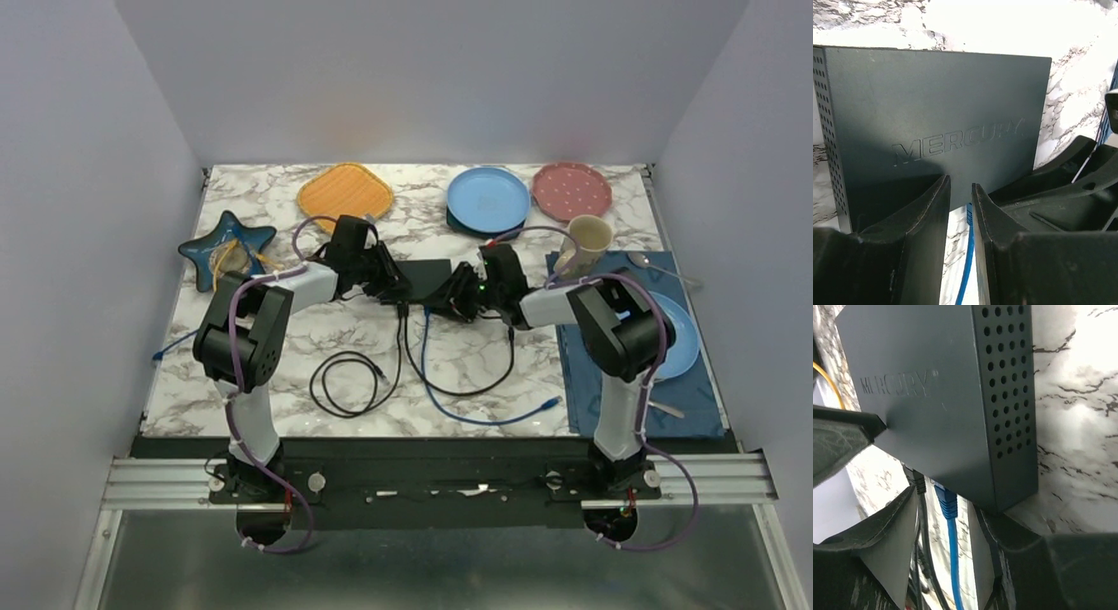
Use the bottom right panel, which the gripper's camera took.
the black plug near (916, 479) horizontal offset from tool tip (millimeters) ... left 20
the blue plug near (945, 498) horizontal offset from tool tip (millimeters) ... right 2
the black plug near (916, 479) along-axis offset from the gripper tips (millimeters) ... 28
